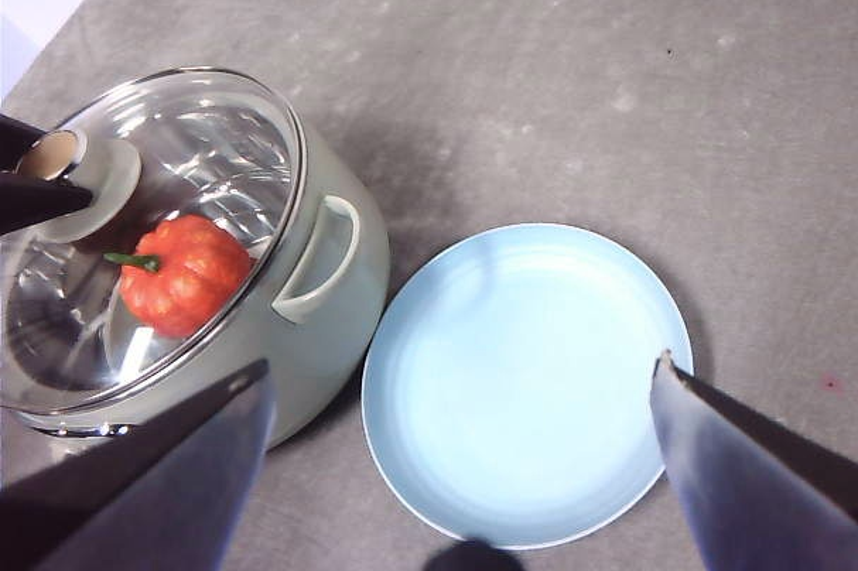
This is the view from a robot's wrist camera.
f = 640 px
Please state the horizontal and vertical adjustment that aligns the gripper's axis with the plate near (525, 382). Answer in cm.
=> right 3.9 and down 14.5
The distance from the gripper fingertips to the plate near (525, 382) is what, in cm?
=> 26.9
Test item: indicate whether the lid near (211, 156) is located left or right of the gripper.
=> left
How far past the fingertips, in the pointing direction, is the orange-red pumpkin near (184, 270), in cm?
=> 25.0
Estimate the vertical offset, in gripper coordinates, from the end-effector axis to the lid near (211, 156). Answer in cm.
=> down 3.1
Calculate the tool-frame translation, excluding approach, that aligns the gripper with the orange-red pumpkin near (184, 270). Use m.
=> left 0.172 and down 0.081
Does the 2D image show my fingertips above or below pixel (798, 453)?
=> above
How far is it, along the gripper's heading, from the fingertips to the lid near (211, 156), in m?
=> 0.346
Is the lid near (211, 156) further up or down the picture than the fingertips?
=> up
